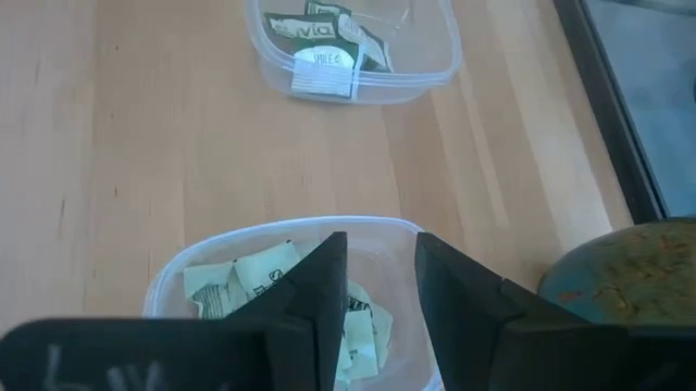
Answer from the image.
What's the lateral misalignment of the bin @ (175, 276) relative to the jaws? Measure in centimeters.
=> 10.5 centimetres left
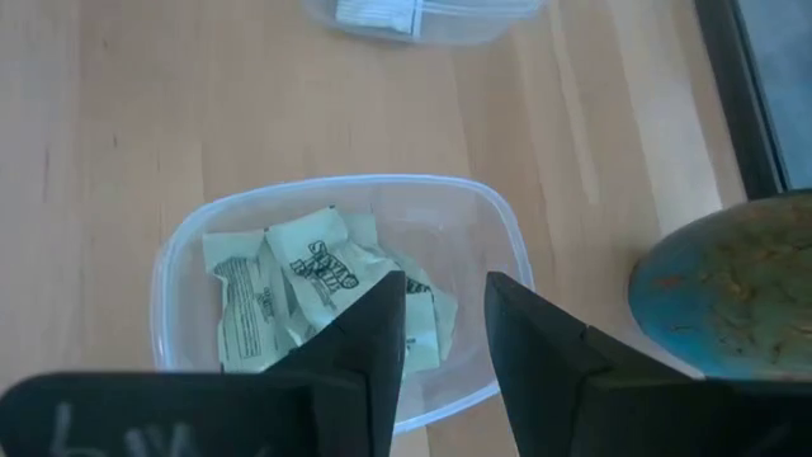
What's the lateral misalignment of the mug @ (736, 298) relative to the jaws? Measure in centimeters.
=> 13.7 centimetres right
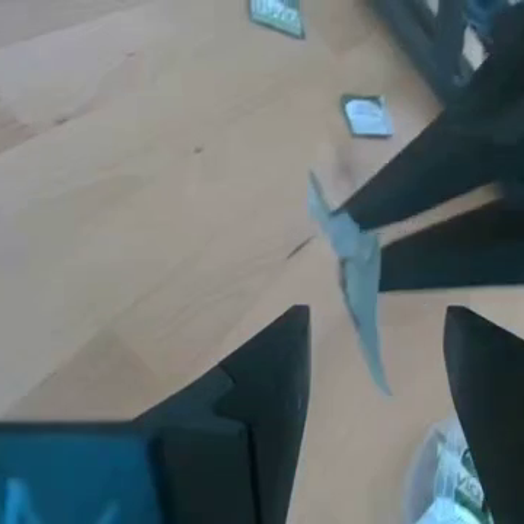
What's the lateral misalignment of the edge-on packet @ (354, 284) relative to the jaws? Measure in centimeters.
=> 0.5 centimetres left
